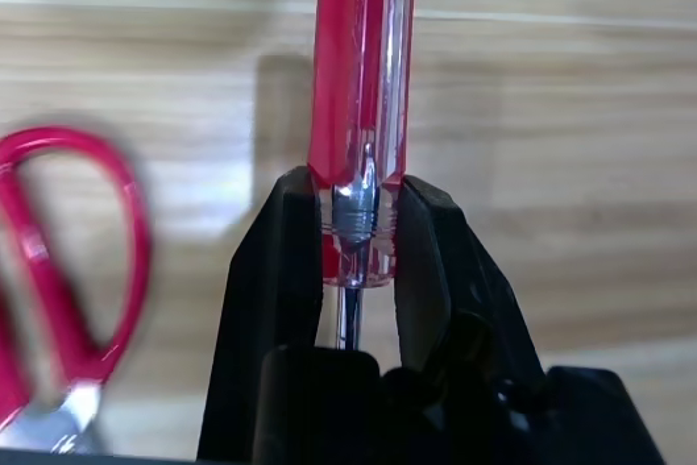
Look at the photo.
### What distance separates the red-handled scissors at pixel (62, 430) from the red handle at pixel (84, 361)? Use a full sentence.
The Euclidean distance from the red-handled scissors at pixel (62, 430) to the red handle at pixel (84, 361) measures 2.0 cm.

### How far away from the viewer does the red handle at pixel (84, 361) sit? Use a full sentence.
The red handle at pixel (84, 361) sits 16.2 cm from the camera.

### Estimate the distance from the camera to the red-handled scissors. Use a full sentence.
From where the picture was taken, the red-handled scissors are about 15.8 cm away.

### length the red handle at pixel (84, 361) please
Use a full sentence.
At full length, the red handle at pixel (84, 361) measures close to 7.6 cm.

